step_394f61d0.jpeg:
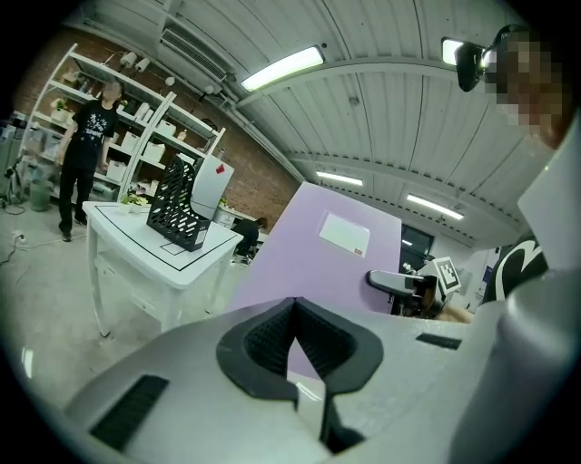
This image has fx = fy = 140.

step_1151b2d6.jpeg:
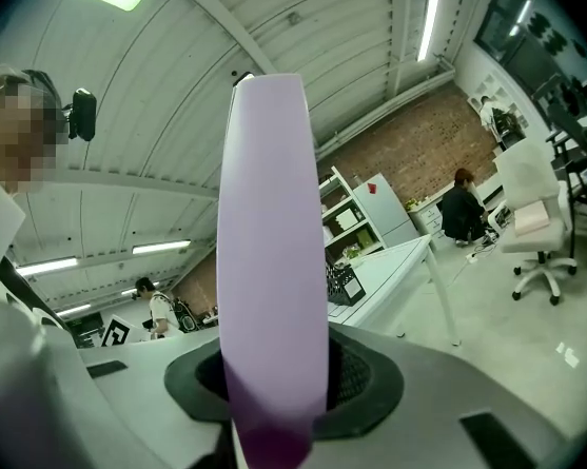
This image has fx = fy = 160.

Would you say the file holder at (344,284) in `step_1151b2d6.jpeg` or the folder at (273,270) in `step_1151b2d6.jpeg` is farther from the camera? The file holder
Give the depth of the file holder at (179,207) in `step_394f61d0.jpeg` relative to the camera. About 1.4 feet
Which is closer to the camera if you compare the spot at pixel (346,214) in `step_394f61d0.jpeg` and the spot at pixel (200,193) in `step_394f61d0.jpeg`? The spot at pixel (346,214) in `step_394f61d0.jpeg`
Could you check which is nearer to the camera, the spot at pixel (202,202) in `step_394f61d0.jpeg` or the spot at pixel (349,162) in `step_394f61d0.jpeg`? The spot at pixel (202,202) in `step_394f61d0.jpeg`
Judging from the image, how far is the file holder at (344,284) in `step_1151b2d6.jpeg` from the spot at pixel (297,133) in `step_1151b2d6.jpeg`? About 2.0 feet
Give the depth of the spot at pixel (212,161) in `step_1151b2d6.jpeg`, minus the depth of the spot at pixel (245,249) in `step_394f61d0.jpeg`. -1.4 feet
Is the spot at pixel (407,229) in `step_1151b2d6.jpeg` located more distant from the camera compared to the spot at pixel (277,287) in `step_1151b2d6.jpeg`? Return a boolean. True
